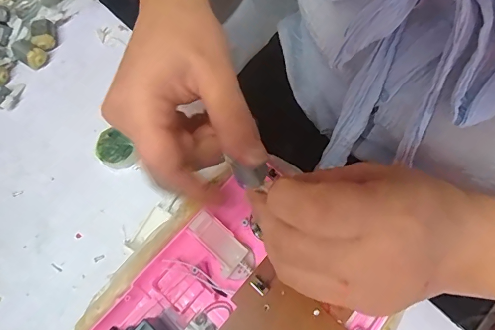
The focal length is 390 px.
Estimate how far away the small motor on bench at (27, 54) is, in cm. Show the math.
Edges: (12, 43), (46, 65)
True span ≈ 3.8 cm
Span in the image = √((46 - 12)² + (65 - 43)²) = 40 px
Distance from the camera = focal length × true span / span in the image = 390 × 3.8 / 40 = 37.0 cm
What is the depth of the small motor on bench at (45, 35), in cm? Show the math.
Edges: (44, 18), (44, 50)
True span ≈ 3.1 cm
Span in the image = 50 - 18 = 32 px
Distance from the camera = focal length × true span / span in the image = 390 × 3.1 / 32 = 37.8 cm
